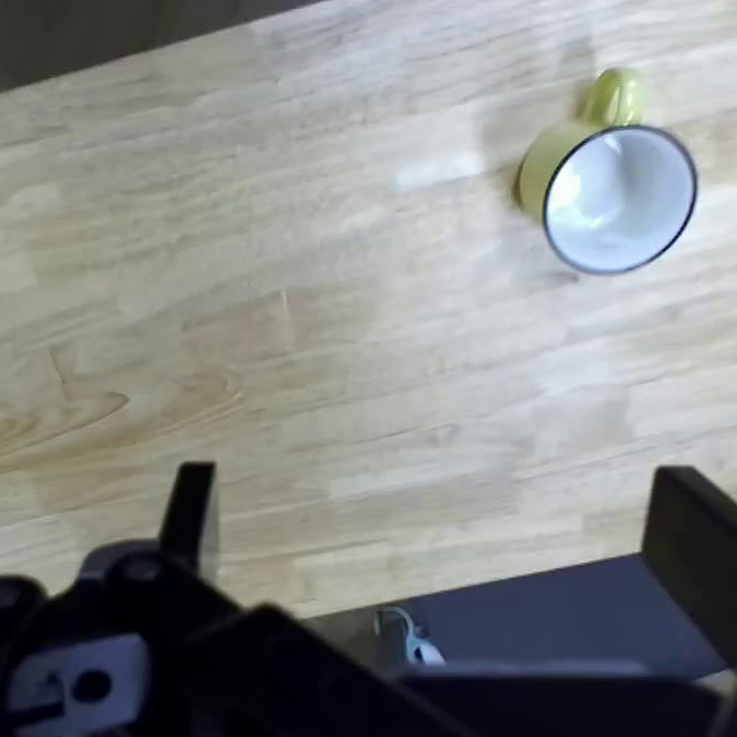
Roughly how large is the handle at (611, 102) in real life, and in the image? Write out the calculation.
Physical span ≈ 3.5 cm
Edge pixels: (611, 69), (611, 125)
Span in the image = 125 − 69 = 56 px
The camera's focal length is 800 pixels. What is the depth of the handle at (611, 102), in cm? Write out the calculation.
Depth = focal length × physical span ÷ span in the image = 800 × 3.5 ÷ 56 = 50.0 cm
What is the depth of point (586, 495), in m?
0.705
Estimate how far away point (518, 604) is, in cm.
109.9
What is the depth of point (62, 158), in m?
0.581
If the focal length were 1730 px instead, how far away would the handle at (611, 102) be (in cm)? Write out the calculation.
Depth = focal length × physical span ÷ span in the image = 1730 × 3.5 ÷ 56 = 108.1 cm
